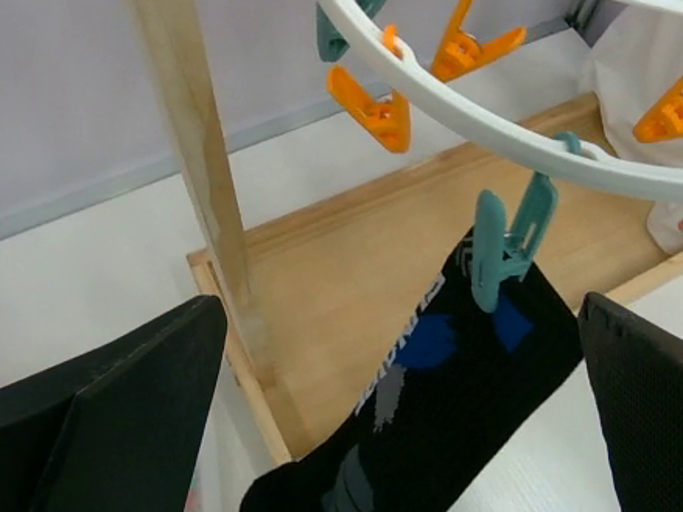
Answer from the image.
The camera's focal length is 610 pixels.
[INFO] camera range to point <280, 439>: 53.3 centimeters
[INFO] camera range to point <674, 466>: 9.4 centimeters
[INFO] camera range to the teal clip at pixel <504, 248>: 23.5 centimeters
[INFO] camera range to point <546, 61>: 79.5 centimeters
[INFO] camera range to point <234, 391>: 60.0 centimeters
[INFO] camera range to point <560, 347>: 23.3 centimeters
